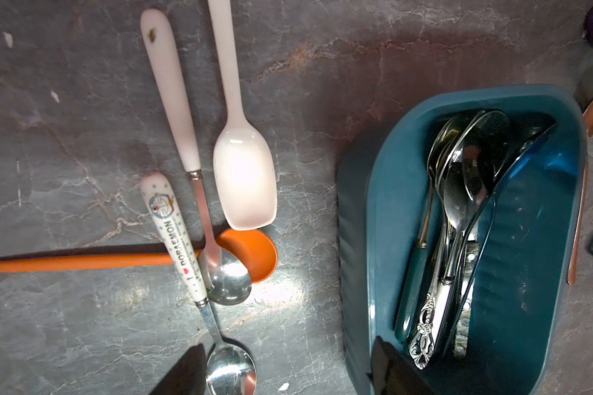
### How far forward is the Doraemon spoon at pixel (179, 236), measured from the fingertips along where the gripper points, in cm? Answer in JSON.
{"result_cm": 6.8}

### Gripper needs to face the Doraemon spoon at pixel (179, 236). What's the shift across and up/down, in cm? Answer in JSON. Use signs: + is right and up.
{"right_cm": -6.5, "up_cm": 0.6}

